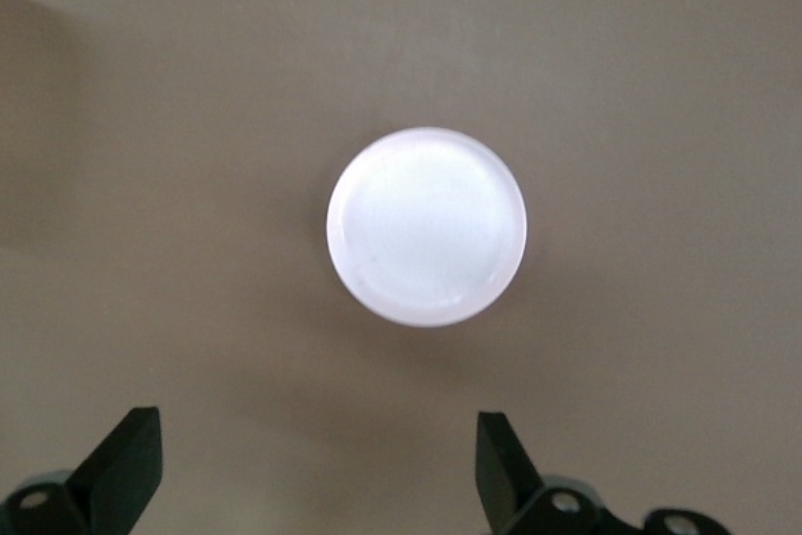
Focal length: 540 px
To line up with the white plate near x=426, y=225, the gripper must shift right.
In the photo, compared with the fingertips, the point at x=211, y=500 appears lower.
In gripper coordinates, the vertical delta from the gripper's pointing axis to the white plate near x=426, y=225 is 22 millimeters up.
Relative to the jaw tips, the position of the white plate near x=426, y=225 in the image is higher.
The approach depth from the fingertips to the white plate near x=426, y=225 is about 355 millimeters.
